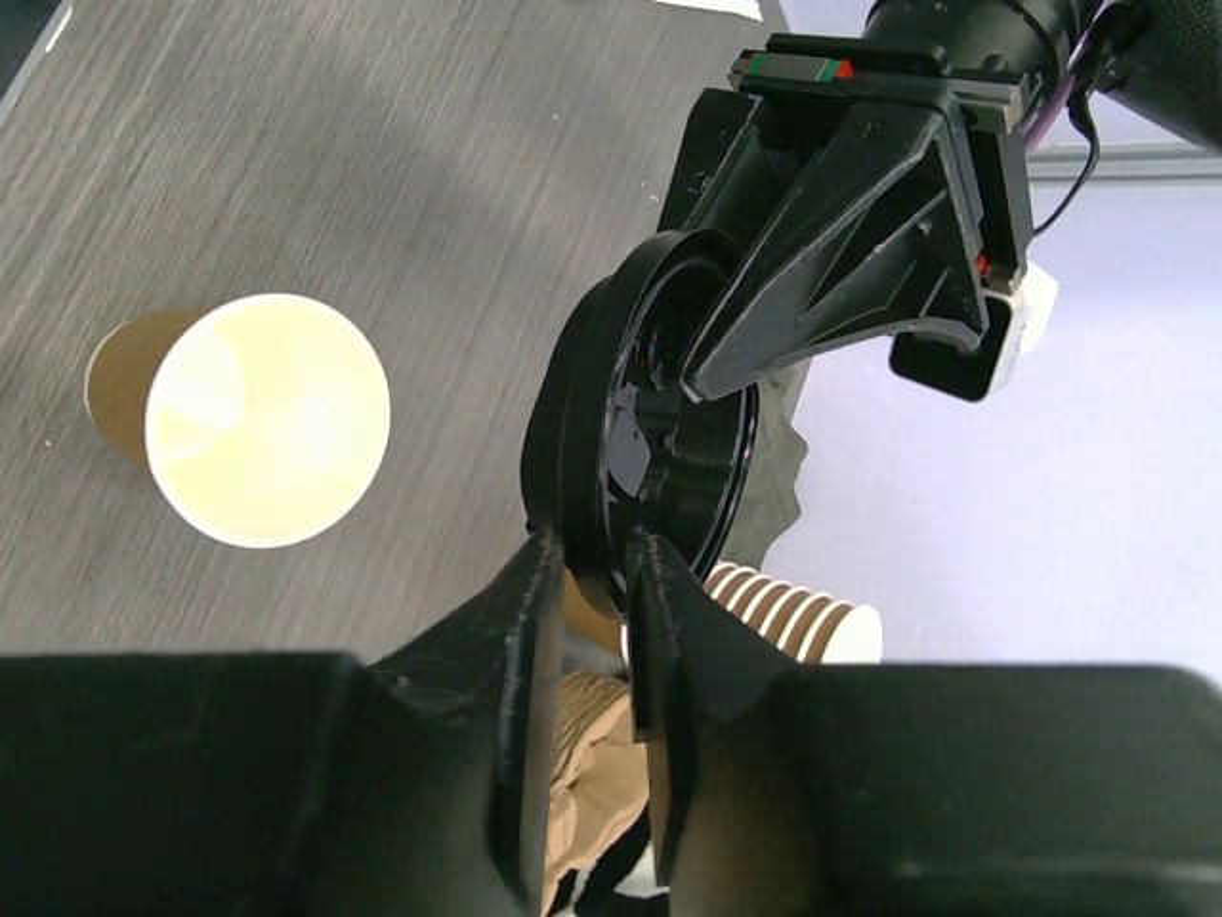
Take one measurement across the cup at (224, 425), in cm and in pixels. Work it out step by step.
Physical span ≈ 8.2 cm
Edges: (160, 489), (339, 314)
Span in the image = sqrt((339 - 160)^2 + (489 - 314)^2) = 250 px
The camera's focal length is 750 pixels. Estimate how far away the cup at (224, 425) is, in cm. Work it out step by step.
Distance from the camera = focal length * physical span / span in the image = 750 * 8.2 / 250 = 24.6 cm
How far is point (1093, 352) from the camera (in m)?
0.721
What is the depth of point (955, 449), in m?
0.751
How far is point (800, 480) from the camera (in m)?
0.817
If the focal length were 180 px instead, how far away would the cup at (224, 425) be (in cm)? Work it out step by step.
Distance from the camera = focal length * physical span / span in the image = 180 * 8.2 / 250 = 5.9 cm
